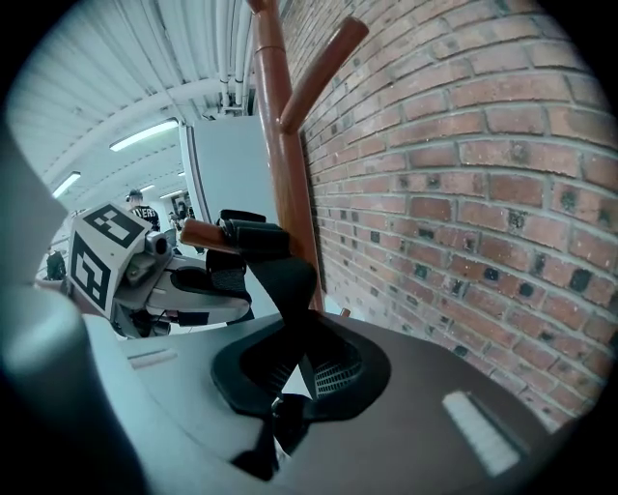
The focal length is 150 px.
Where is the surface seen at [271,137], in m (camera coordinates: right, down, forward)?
(-0.035, -0.097, 0.114)

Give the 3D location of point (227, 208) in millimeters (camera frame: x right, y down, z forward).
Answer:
(-369, -160, 593)

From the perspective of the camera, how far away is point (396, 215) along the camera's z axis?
0.378 metres

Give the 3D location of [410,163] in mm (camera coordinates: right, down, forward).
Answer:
(245, -195, 287)

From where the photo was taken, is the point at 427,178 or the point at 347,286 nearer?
the point at 427,178

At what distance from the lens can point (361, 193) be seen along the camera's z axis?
48.0cm

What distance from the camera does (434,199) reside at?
0.873 ft

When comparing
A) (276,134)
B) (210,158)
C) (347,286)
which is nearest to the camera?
(276,134)

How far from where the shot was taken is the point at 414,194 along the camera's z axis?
308 millimetres

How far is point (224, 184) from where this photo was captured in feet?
1.843

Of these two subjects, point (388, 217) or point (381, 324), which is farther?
point (381, 324)

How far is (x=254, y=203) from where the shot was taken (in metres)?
0.643

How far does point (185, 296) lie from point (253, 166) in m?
0.645

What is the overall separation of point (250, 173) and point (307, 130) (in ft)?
1.242

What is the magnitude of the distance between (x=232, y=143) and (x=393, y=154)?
632 mm

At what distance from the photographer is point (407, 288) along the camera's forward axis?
400 mm

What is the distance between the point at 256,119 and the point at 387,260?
0.814 m

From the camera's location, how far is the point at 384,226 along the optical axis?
1.410 ft

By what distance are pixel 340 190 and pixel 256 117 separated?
0.525 meters

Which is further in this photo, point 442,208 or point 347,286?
point 347,286

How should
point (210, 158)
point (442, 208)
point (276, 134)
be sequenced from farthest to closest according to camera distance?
1. point (210, 158)
2. point (442, 208)
3. point (276, 134)

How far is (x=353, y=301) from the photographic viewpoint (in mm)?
733

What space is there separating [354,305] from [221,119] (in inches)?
44.14
